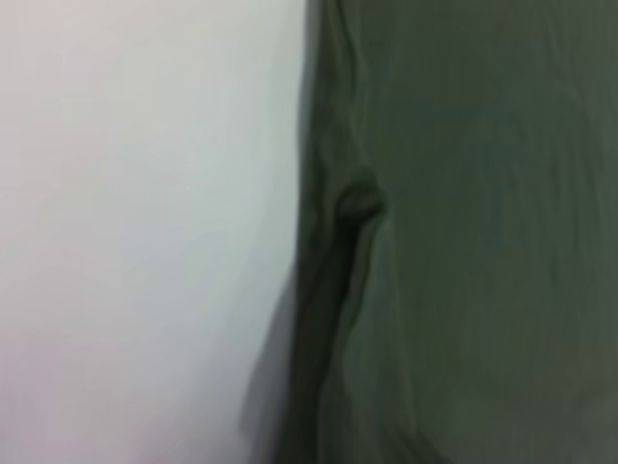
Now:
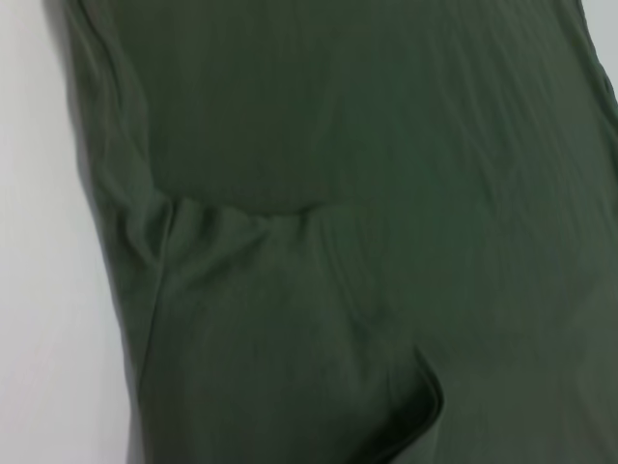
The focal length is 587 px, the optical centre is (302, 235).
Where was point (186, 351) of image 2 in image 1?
[340, 295]
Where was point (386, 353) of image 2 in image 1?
[461, 365]
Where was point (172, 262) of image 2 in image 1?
[348, 225]
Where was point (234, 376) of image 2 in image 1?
[363, 329]
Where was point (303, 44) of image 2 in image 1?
[468, 96]
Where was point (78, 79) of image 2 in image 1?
[326, 65]
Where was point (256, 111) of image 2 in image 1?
[425, 135]
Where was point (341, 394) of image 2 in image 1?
[425, 381]
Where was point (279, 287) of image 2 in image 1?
[406, 277]
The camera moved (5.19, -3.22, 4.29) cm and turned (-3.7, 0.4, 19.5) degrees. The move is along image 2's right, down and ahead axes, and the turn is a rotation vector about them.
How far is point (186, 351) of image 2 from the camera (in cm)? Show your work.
Same point in image 1: (340, 295)
Lens distortion: small
Corrected for the turn = (340, 295) rotated by (3.7, -0.4, -19.5) degrees = (347, 242)
Parallax in x = 347 - 186 = 161 px
Pixels from centre = 347 - 302 = 45 px
Depth = (focal length × move right - pixels from centre × move ahead) / parallax = (587 × 5.19 - 45 × 4.29) / 161 = (3046.53 - 193.05) / 161 = 2853.48 / 161 = 17.7 cm
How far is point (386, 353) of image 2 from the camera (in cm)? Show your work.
Same point in image 1: (461, 365)
Lens distortion: small
Corrected for the turn = (461, 365) rotated by (3.7, -0.4, -19.5) degrees = (483, 267)
Parallax in x = 483 - 386 = 97 px
Pixels from centre = 483 - 302 = 181 px
Depth = (focal length × move right - pixels from centre × move ahead) / parallax = (587 × 5.19 - 181 × 4.29) / 97 = (3046.53 - 776.49) / 97 = 2270.04 / 97 = 23.4 cm
